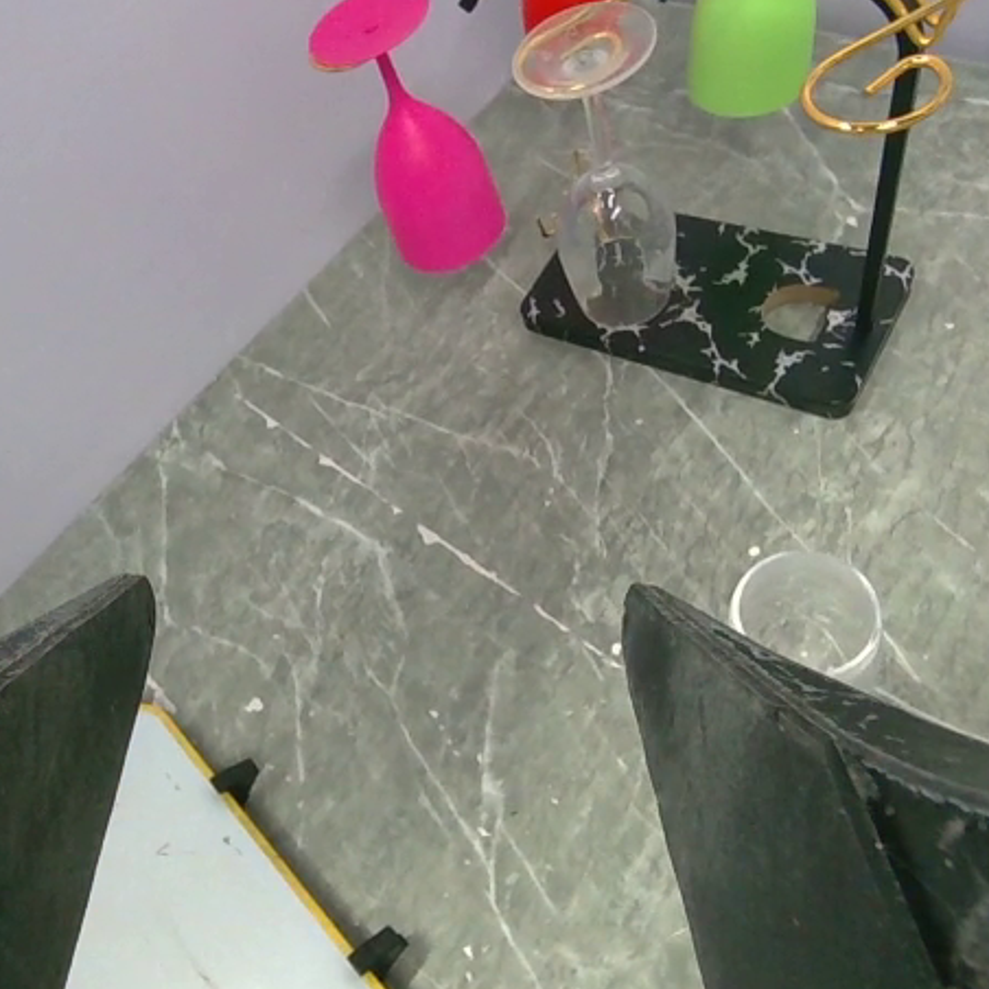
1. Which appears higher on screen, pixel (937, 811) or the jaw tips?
The jaw tips.
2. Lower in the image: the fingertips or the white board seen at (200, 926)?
The white board seen at (200, 926).
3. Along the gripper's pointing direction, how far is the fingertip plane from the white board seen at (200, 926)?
Roughly 4.4 cm.
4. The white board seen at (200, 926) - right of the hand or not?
No.
